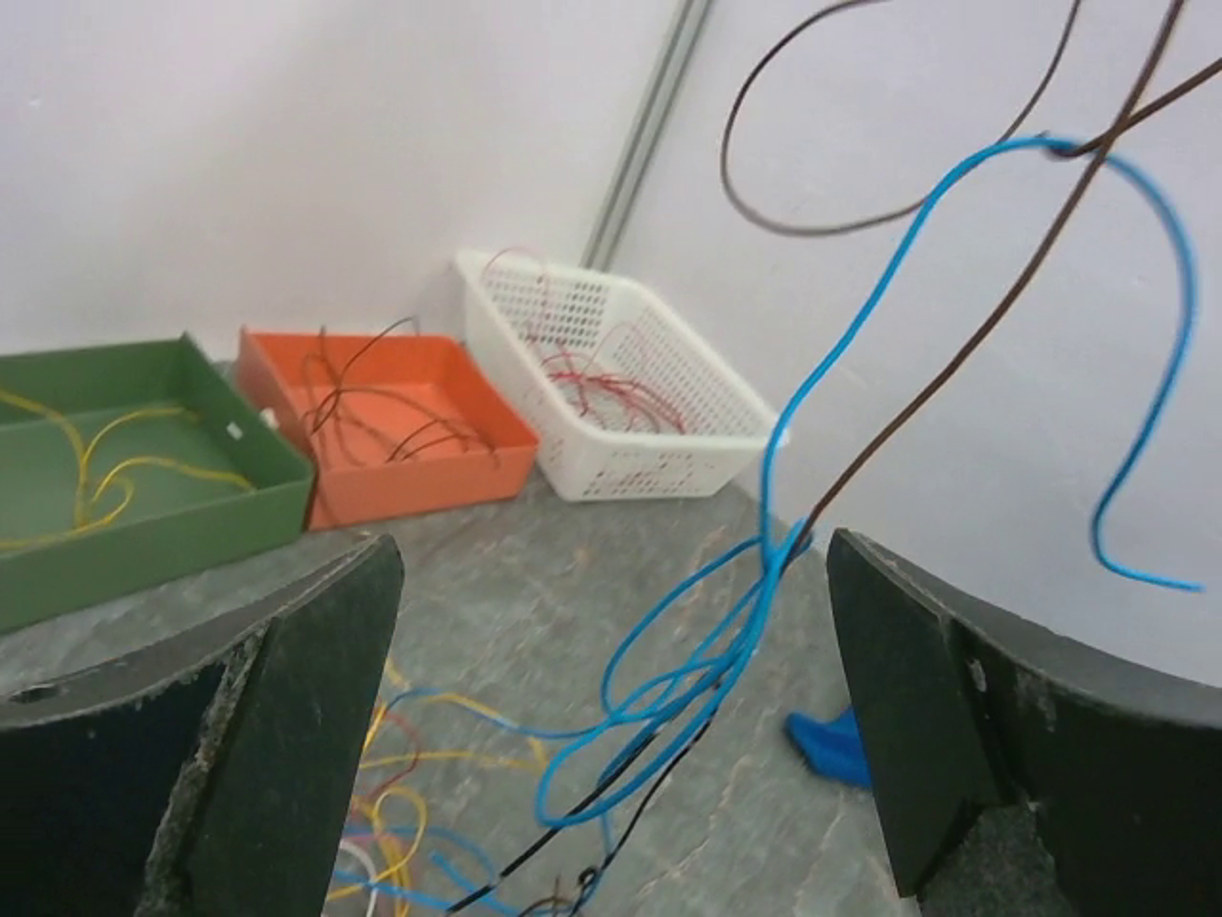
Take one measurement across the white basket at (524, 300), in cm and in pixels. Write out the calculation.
True size ≈ 37.1 cm
Edges: (467, 252), (709, 494)
Apparent size = √((709 − 467)² + (494 − 252)²) = 342 px
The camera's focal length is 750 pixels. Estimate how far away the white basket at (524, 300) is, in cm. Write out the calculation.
Depth = focal length × true size ÷ apparent size = 750 × 37.1 ÷ 342 = 81.4 cm
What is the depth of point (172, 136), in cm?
55.8
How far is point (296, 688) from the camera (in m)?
0.102
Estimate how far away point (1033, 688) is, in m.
0.077
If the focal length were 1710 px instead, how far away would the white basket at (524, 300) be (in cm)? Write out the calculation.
Depth = focal length × true size ÷ apparent size = 1710 × 37.1 ÷ 342 = 185.5 cm
